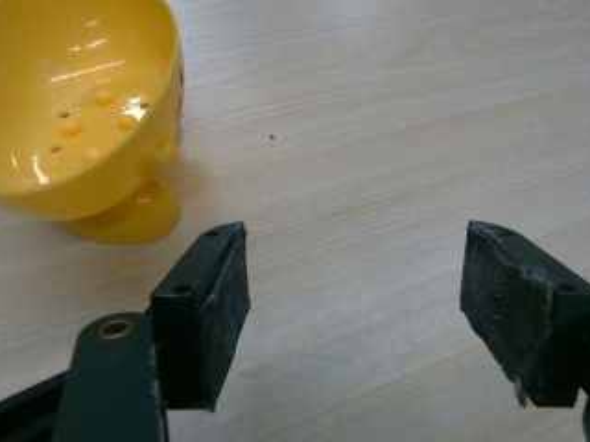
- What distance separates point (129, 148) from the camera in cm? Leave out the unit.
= 12
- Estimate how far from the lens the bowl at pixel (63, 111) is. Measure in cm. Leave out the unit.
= 17
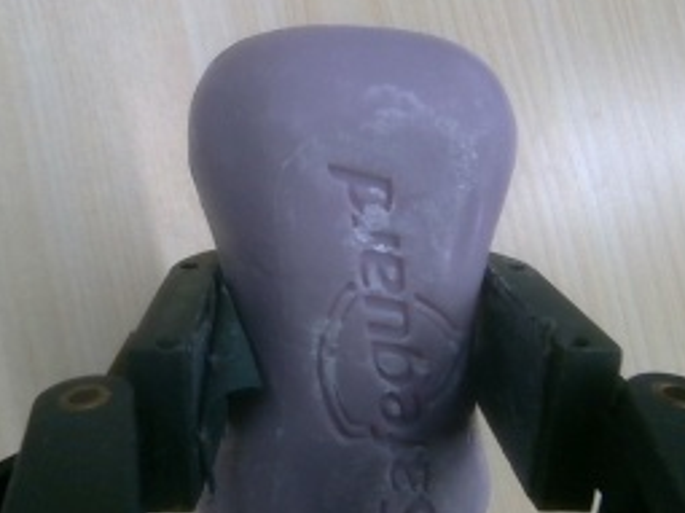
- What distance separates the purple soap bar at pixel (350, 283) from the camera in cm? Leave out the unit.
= 7
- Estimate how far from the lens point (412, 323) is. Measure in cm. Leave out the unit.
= 7
